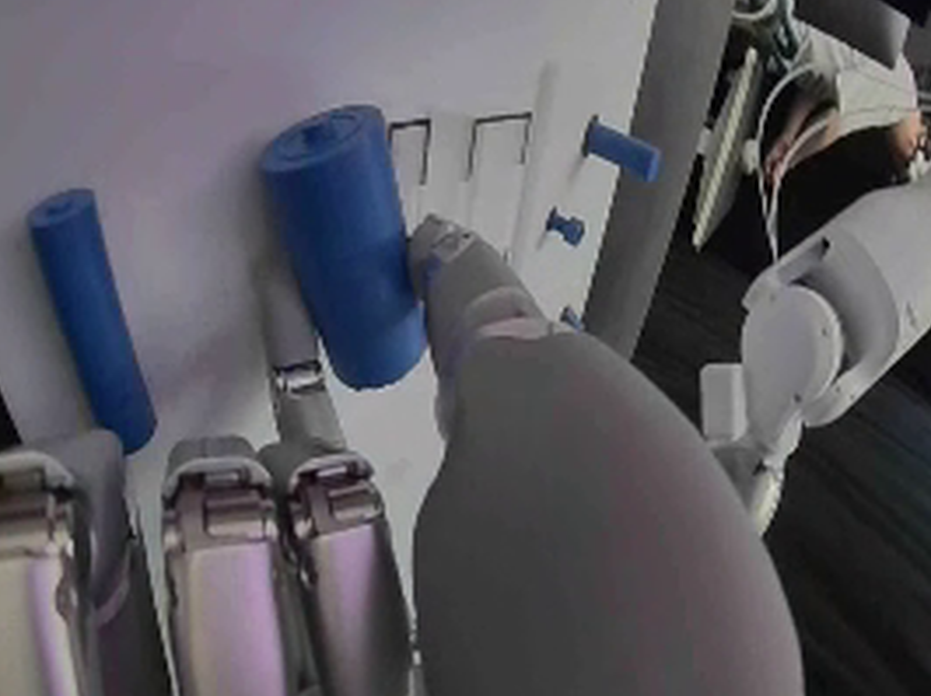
(1) How far should the jaws open to grab the short blue cylinder, in inches?
Solution: I'd put it at 1.3 inches.
(2) Guess how far the short blue cylinder is from the lens. Answer in inches.
Solution: Maybe 4.6 inches.
